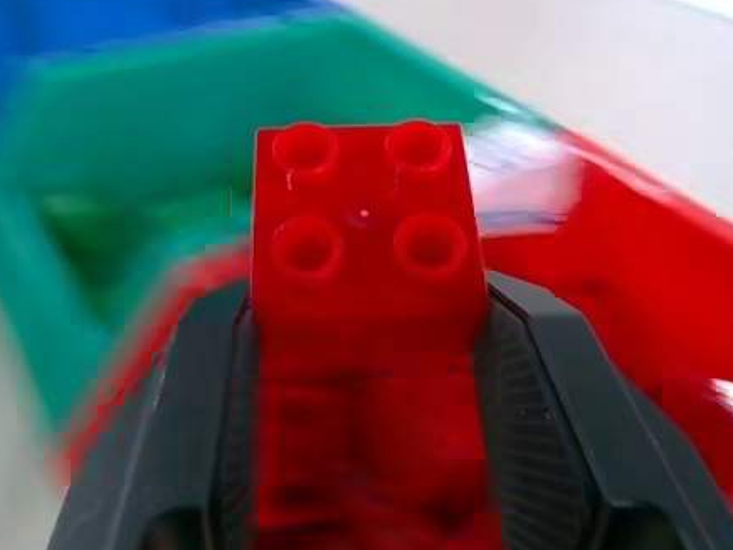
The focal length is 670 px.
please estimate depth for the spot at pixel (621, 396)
About 2.7 in

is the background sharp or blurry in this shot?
The background is blurry.

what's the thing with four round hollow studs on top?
It's a red toy building block.

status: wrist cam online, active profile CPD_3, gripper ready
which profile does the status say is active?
CPD_3

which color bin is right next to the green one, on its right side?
the red bin

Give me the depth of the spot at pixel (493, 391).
About 3.3 in

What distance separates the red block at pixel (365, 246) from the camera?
About 3.5 in

